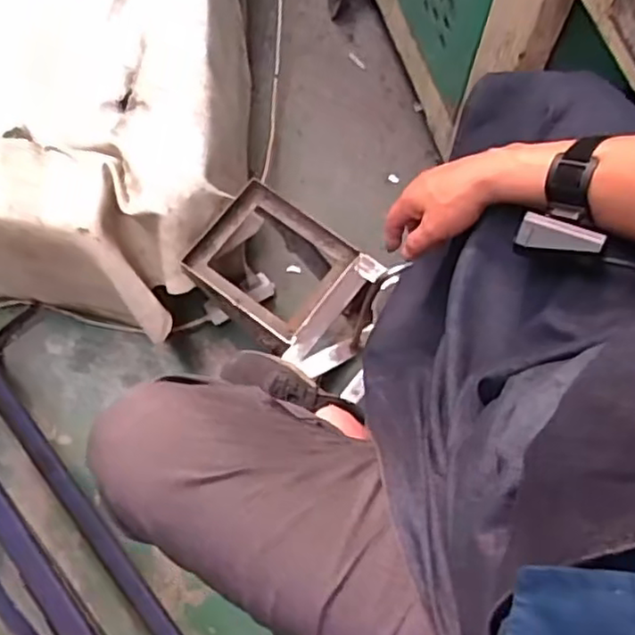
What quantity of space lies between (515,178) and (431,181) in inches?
3.52

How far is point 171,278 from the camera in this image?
1062 millimetres

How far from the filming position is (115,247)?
1.008 m

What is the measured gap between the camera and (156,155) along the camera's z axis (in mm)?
993

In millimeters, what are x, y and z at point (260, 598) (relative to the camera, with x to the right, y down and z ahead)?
(-40, 198, 469)

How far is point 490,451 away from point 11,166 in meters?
0.843

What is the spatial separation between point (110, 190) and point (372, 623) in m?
0.768

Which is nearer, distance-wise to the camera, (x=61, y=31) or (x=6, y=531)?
(x=6, y=531)

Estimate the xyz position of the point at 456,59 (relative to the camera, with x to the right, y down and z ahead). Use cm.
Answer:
(22.7, -42.3, 109.1)

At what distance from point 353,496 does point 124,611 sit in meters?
0.790

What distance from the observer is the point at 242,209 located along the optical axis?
105.9 centimetres

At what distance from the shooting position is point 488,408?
0.523 m

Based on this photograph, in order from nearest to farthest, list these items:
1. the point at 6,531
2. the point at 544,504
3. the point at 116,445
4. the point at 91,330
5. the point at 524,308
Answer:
the point at 544,504 → the point at 116,445 → the point at 524,308 → the point at 6,531 → the point at 91,330

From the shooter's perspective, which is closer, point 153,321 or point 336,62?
point 153,321

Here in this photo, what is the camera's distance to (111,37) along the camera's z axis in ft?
3.505

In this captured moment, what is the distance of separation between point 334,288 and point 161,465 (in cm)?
58.1

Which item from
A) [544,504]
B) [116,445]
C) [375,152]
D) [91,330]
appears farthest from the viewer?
[375,152]

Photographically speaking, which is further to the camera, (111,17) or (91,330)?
(91,330)

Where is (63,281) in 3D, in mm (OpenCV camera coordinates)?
(-422, -60, 1106)

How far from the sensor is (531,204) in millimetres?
562

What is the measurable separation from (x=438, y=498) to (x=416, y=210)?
0.914 ft

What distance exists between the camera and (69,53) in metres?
1.051

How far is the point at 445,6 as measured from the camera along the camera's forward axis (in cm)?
107.1
